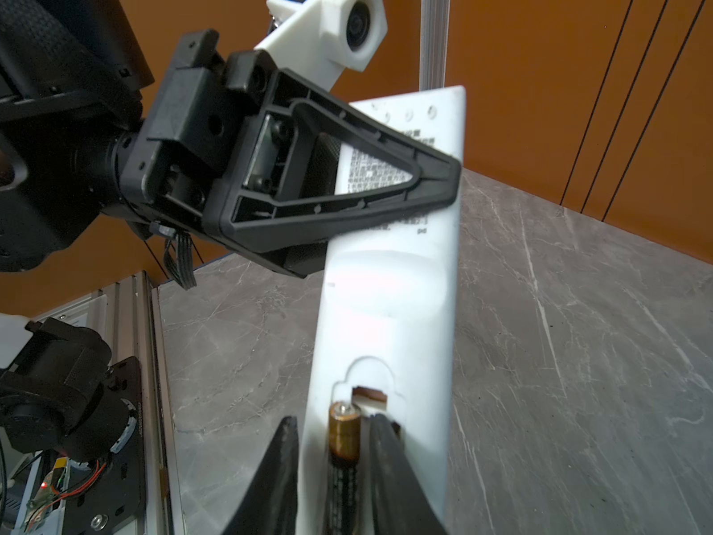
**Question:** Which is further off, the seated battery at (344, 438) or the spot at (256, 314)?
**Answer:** the spot at (256, 314)

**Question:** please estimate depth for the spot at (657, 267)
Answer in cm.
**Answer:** 45.1 cm

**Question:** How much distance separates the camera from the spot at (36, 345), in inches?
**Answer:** 9.9 in

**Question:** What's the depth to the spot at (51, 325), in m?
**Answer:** 0.264 m

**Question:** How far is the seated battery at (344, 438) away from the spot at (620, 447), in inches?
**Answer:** 13.4 in

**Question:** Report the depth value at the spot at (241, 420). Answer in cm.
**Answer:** 34.3 cm

